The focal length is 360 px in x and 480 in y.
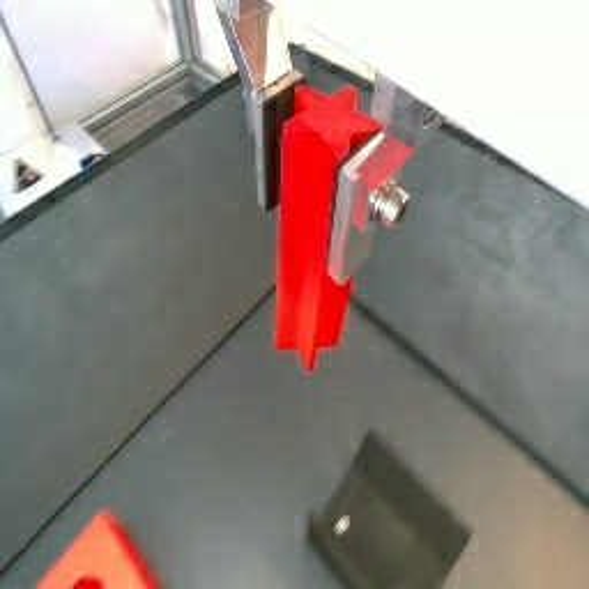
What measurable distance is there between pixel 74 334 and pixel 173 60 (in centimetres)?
75.2

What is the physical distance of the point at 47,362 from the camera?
0.384 meters

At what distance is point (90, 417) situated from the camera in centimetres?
40.5

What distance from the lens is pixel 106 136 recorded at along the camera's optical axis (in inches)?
33.19

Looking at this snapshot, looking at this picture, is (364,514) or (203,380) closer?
(364,514)

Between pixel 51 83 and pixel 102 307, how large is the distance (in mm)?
614

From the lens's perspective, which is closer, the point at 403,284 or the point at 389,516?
the point at 389,516

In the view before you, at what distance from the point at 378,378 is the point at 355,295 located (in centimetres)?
9.6

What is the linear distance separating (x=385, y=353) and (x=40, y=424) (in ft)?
1.342

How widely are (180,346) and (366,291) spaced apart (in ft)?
0.840

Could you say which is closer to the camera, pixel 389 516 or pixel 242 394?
pixel 389 516

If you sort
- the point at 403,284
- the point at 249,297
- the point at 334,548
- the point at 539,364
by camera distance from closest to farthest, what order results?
the point at 334,548 → the point at 539,364 → the point at 403,284 → the point at 249,297

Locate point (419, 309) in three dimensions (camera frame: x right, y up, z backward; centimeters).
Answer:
(17.1, -1.2, -46.6)

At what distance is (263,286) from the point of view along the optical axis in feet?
1.709

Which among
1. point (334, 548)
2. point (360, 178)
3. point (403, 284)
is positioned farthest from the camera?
point (403, 284)

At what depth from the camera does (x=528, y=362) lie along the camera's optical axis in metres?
0.407

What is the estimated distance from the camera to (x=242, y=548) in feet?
1.221

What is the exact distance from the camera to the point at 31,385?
0.376m

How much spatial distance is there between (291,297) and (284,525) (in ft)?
0.921

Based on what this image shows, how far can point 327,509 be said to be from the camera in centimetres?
38.3

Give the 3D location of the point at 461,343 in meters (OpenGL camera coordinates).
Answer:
(0.214, -0.043, -0.441)

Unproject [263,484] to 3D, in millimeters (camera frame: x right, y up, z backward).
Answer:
(-27, -157, -402)

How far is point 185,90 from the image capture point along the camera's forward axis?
943 mm
